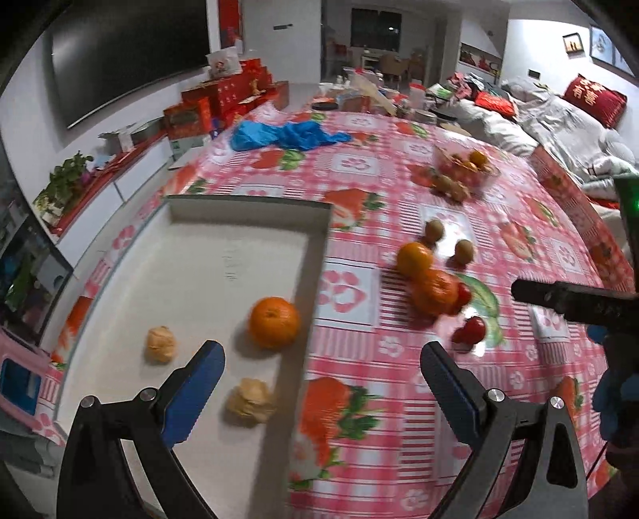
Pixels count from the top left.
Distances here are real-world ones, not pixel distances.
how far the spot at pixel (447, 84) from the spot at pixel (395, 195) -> 2651 millimeters
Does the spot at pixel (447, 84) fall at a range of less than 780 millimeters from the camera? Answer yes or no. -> no
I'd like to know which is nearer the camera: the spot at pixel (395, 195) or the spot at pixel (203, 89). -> the spot at pixel (395, 195)
